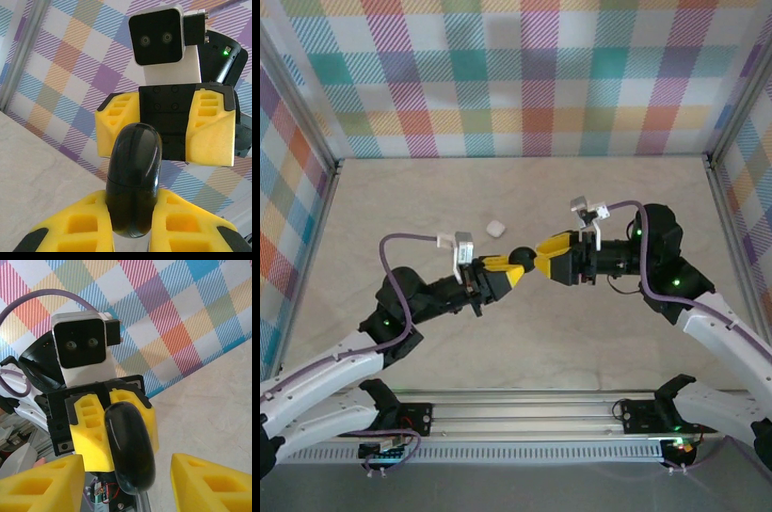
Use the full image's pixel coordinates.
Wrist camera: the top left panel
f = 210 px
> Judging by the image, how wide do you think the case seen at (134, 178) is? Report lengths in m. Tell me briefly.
The breadth of the case seen at (134, 178) is about 0.019m.
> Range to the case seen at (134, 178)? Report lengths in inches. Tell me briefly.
The depth of the case seen at (134, 178) is 2.7in.
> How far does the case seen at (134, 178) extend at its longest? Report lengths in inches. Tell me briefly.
The object referred to as the case seen at (134, 178) is roughly 1.7in long.
